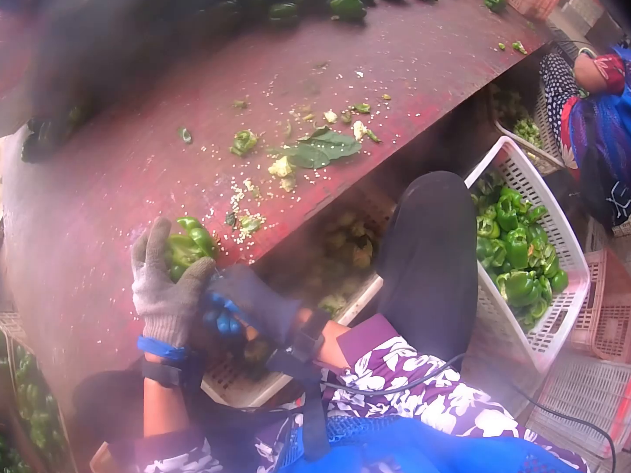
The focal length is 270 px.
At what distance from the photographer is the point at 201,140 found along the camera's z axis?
43.2 cm

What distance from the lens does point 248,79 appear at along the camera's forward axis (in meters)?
0.460

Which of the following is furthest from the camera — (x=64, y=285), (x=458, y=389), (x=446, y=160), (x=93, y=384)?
(x=446, y=160)

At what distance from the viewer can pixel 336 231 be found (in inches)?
24.40

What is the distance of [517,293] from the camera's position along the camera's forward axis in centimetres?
49.6

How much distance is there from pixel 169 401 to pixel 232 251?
23.5 cm

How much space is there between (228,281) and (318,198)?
18.1 cm

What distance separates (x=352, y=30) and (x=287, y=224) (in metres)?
0.484

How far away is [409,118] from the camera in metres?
0.430

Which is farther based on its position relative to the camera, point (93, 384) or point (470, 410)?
point (93, 384)

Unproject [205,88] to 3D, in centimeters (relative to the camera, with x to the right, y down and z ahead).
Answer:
(-21.8, -31.4, 46.5)

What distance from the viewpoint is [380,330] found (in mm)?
292

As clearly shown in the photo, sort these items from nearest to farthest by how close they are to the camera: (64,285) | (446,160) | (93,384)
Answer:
(93,384) → (64,285) → (446,160)

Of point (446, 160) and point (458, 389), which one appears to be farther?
point (446, 160)

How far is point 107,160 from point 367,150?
0.525 meters

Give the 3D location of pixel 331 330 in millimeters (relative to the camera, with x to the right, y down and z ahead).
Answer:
(20, 105, 291)

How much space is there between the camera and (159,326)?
0.895ft

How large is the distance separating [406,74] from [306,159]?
0.291 m

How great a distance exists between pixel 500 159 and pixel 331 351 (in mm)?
680

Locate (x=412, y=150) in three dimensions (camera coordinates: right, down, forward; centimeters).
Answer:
(33.2, -29.4, 84.6)

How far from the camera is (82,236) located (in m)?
0.397

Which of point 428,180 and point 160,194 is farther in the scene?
point 160,194

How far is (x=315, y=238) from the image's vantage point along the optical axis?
0.603 meters
